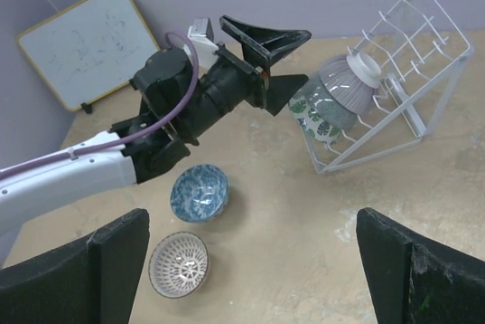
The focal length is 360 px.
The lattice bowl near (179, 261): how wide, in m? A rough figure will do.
0.11 m.
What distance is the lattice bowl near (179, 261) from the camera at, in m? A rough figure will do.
0.64 m.
